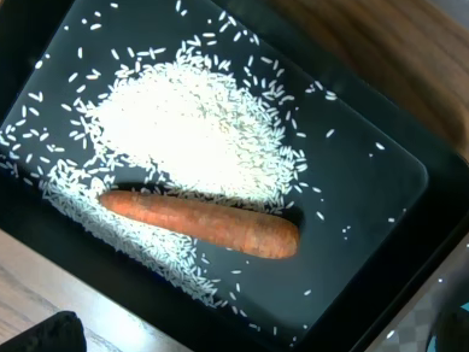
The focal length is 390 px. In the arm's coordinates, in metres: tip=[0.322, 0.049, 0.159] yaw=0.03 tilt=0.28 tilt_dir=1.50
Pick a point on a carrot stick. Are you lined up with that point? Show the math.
Carrot stick: pixel (258, 234)
Going straight down, the gripper lands at: (249, 198)
Offset right in the image ≈ 0.006 m
Offset up in the image ≈ -0.018 m
Image right, in the arm's axes = (cos(yaw), sin(yaw)) = (cos(0.03), sin(0.03)) = (1.000, 0.030)
Image up, in the arm's axes = (-sin(yaw), cos(yaw)) = (-0.030, 1.000)
Move = offset right × image right + offset up × image up = 0.006 × (1.000, 0.030) + (-0.018) × (-0.030, 1.000) = (0.007, -0.018) m
Goal = tip + move = (0.322, 0.049) + (0.007, -0.018) = (0.329, 0.031) m
Length of the move = √(0.007² + (-0.018)²) = 0.019 m
Lined up (within 0.02 m)? 0.019 < 0.02, so yes
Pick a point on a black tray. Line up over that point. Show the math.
Black tray: pixel (359, 271)
Going straight down, the gripper lands at: (249, 198)
Offset right in the image ≈ 0.076 m
Offset up in the image ≈ -0.051 m
Image right, in the arm's axes = (cos(yaw), sin(yaw)) = (cos(0.03), sin(0.03)) = (1.000, 0.030)
Image up, in the arm's axes = (-sin(yaw), cos(yaw)) = (-0.030, 1.000)
Move = offset right × image right + offset up × image up = 0.076 × (1.000, 0.030) + (-0.051) × (-0.030, 1.000) = (0.078, -0.049) m
Goal = tip + move = (0.322, 0.049) + (0.078, -0.049) = (0.400, 0.000) m
Length of the move = √(0.078² + (-0.049)²) = 0.092 m
Already lined up (within 0.02 m)? 0.092 ≥ 0.02, so no
